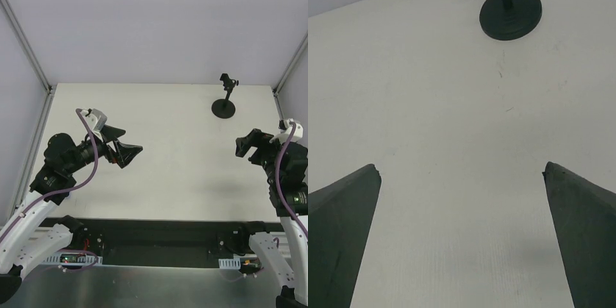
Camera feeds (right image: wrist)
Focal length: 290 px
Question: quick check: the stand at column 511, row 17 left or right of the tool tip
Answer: Right.

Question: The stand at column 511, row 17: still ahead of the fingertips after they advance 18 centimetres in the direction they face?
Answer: Yes.

